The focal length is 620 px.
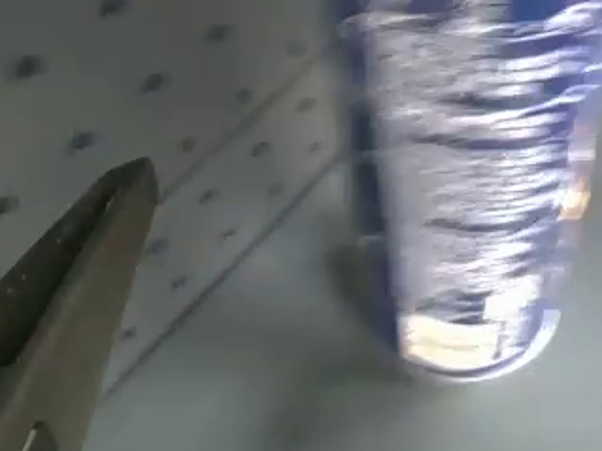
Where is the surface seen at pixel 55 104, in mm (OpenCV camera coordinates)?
(-57, -28, 148)

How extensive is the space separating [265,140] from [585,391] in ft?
0.447

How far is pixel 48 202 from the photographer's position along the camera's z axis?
161 mm

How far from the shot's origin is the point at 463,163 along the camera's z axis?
0.415 feet

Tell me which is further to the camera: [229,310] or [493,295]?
[229,310]

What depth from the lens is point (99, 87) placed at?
0.507 ft

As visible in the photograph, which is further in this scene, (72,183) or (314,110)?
(314,110)

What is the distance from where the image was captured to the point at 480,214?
13.6cm

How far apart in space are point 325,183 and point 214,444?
111mm

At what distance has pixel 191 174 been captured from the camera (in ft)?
0.637

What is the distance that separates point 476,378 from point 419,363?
0.019m

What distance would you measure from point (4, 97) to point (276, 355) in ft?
0.394

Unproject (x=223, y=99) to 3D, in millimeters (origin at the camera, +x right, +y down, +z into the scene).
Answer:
(-23, -38, 188)

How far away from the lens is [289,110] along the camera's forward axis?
0.214m

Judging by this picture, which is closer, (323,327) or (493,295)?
(493,295)

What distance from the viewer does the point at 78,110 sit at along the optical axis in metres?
0.154

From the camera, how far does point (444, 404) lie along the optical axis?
19.7 cm

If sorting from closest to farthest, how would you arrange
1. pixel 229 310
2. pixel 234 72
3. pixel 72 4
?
pixel 72 4
pixel 234 72
pixel 229 310

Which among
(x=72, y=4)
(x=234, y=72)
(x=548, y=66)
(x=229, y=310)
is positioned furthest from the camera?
(x=229, y=310)

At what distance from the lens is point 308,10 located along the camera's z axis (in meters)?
0.196

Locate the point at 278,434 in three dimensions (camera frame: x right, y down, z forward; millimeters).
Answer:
(-7, 68, 200)

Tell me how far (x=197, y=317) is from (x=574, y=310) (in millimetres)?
136

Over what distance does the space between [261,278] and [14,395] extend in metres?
0.156
